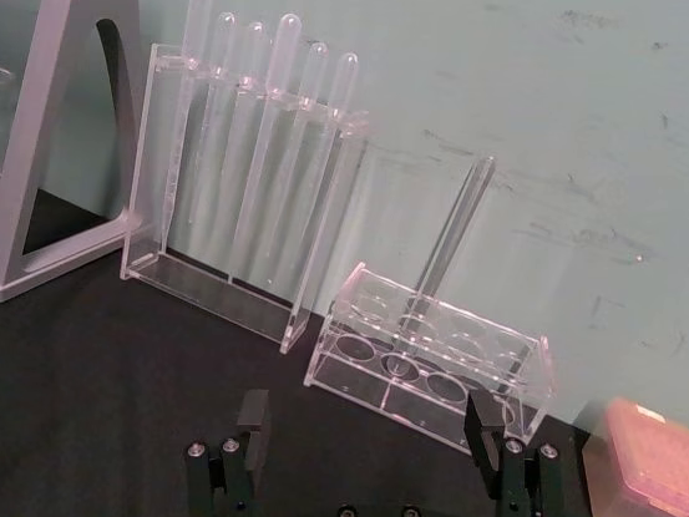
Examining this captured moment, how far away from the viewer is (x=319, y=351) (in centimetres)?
34.5

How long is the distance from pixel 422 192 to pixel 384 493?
0.707 feet

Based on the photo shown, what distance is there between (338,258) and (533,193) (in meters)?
0.166

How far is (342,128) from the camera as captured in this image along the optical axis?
320mm

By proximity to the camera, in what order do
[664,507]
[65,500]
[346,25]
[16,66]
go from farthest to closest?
[16,66] → [346,25] → [664,507] → [65,500]

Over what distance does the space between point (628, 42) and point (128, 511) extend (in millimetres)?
393

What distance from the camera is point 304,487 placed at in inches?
11.02

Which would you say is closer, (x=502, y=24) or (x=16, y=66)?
(x=502, y=24)

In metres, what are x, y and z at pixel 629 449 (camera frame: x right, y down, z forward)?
(0.185, 0.124, 0.317)

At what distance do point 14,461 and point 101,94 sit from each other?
330 millimetres

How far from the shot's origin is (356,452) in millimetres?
314

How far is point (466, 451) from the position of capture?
34.4cm

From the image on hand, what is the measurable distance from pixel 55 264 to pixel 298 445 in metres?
0.232

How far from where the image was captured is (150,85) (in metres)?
0.342

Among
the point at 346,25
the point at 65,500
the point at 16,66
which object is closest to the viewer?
the point at 65,500

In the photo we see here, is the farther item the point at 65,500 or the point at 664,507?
the point at 664,507

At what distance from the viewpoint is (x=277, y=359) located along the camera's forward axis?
370 millimetres

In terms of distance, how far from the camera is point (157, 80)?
0.379 metres

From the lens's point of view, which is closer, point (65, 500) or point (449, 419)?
point (65, 500)

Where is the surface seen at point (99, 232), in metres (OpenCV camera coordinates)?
(-0.215, -0.023, 0.429)

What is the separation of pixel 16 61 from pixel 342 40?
12.92 inches

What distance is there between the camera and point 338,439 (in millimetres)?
320

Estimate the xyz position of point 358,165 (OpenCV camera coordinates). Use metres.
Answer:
(0.011, -0.074, 0.385)
